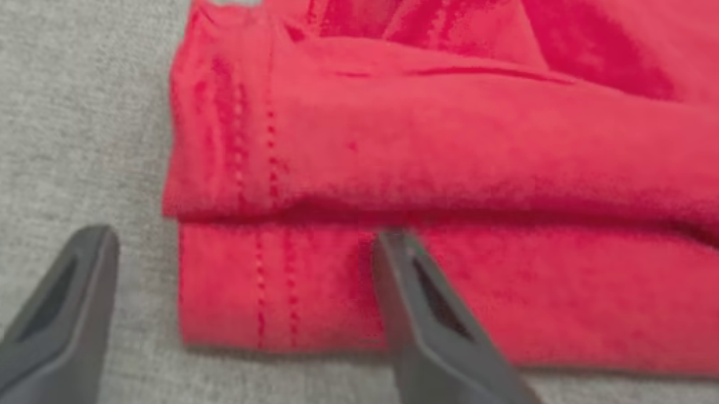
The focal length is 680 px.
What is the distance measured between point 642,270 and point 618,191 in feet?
0.048

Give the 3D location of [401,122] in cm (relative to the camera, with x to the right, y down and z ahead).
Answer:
(0.6, -1.3, 10.8)

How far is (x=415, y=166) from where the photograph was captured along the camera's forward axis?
0.350 feet

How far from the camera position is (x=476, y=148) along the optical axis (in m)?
0.109

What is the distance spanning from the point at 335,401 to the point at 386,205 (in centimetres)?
3.1

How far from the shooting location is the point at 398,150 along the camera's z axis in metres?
0.107

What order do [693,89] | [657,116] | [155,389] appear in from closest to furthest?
[155,389]
[657,116]
[693,89]

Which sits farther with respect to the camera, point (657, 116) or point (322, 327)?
point (657, 116)

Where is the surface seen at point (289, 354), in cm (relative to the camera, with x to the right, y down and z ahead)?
(-1.1, 2.4, 10.7)

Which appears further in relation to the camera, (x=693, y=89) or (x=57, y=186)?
(x=693, y=89)

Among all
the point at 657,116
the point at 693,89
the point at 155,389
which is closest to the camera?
the point at 155,389

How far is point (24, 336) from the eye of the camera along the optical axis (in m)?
0.077

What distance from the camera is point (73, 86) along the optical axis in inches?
5.27

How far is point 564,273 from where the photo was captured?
11.7 cm

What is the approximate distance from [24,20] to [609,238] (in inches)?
5.07

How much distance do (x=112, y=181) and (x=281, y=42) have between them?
40mm

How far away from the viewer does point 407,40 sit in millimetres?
152

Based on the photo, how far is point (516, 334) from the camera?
0.112m

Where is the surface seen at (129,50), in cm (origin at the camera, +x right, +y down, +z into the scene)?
(-5.1, -3.4, 14.5)

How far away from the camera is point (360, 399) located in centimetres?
10.6

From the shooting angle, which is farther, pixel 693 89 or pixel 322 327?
pixel 693 89

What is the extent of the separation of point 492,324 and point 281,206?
3.8 centimetres

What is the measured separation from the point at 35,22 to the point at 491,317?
116 mm
